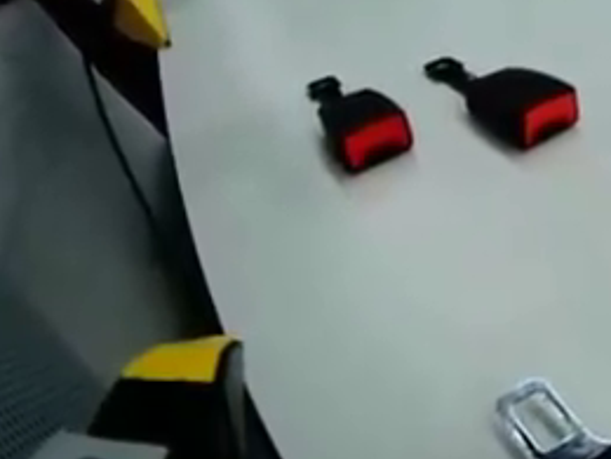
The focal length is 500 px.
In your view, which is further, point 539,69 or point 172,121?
point 172,121

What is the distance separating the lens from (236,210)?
13.06 inches

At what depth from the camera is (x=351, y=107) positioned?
1.081 feet

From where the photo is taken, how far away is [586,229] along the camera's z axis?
0.220 meters

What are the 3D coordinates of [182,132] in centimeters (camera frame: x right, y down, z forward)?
(-11.7, -8.1, 44.7)

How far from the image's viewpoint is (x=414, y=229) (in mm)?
264

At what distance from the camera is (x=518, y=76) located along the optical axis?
0.296 m

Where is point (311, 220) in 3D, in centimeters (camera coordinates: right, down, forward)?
(0.4, -0.6, 29.9)

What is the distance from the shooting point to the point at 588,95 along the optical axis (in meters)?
0.302

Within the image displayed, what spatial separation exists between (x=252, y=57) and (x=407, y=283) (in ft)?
1.290

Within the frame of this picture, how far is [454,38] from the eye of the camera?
43.6 centimetres

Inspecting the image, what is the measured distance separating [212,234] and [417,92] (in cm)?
19.3

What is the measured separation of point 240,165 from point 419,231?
6.35 inches

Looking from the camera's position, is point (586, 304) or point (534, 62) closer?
point (586, 304)

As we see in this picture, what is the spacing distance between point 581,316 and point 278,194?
0.666 ft

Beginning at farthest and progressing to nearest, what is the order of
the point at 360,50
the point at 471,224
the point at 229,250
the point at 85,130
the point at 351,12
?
the point at 351,12, the point at 360,50, the point at 85,130, the point at 229,250, the point at 471,224

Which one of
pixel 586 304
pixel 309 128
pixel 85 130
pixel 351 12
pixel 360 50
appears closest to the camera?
pixel 586 304

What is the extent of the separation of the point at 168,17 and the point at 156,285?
2.352ft

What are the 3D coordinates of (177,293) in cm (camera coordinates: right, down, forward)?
(-8.3, 4.1, 30.9)

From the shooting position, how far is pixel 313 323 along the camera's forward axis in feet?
0.792

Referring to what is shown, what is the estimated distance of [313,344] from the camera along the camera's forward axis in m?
0.232

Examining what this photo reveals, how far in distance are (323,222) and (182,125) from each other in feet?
0.747
